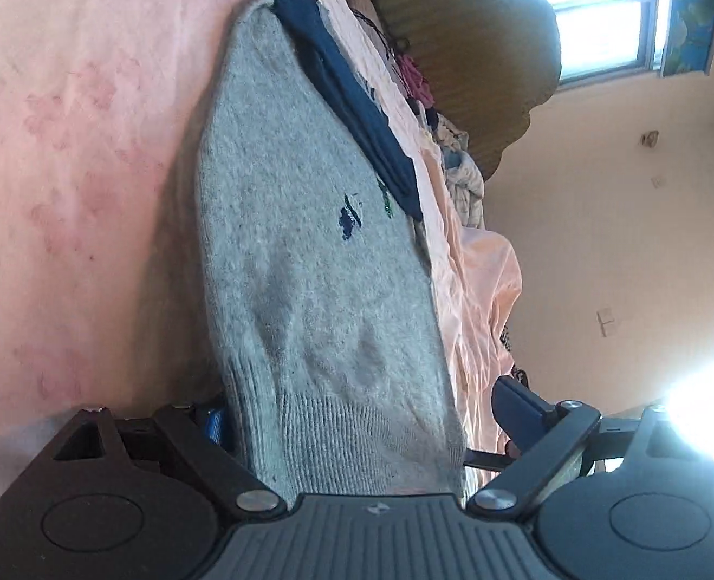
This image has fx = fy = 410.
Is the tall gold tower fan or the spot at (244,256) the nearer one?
can't see any tall gold tower fan
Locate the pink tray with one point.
can't see any pink tray
Find a headboard and give the pixel.
(469,32)
Is the separation between the grey knitted sweater at (318,270) and the camera under 100 millimetres?
no
